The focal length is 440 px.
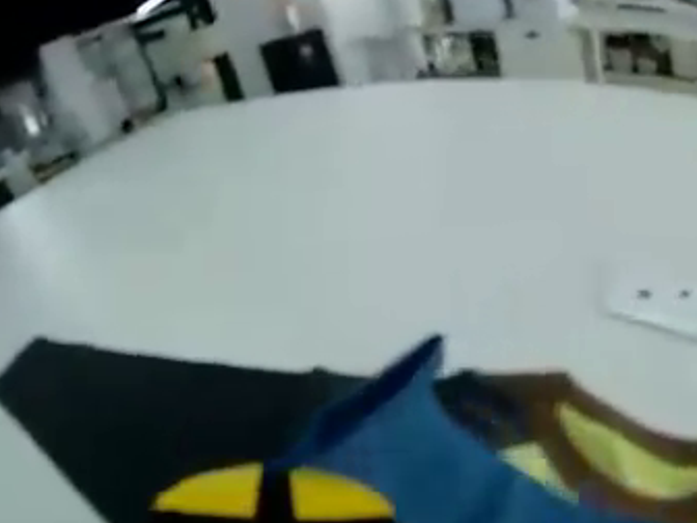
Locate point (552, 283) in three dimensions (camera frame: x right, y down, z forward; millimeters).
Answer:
(149, 15, 290)

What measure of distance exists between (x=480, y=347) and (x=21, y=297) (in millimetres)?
564

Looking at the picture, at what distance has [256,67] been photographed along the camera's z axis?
9.113 ft

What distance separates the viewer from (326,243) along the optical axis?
406 mm

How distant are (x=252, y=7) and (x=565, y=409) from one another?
2.982m

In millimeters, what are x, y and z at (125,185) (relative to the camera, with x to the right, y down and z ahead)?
(-459, -162, 811)

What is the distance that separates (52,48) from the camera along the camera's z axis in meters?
4.001

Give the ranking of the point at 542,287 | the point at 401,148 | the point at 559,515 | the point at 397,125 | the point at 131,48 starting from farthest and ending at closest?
the point at 131,48
the point at 397,125
the point at 401,148
the point at 542,287
the point at 559,515

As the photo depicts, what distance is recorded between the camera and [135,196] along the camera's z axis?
723 millimetres

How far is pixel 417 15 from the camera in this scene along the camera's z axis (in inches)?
84.13

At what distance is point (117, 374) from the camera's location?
0.985 feet

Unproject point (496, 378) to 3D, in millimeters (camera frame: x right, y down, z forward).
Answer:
(84, 63, 226)

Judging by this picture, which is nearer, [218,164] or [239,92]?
[218,164]

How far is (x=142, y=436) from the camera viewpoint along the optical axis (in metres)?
0.242

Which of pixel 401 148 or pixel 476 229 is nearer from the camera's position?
pixel 476 229

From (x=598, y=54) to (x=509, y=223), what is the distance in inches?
113.05

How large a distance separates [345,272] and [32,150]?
5447 millimetres

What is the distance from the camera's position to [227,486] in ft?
0.305

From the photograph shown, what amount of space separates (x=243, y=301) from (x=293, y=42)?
227.9 cm

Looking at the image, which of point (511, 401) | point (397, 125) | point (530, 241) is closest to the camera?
point (511, 401)

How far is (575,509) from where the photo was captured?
0.149 m

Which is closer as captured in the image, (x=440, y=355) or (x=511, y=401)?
(x=511, y=401)

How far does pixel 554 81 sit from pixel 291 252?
0.675m
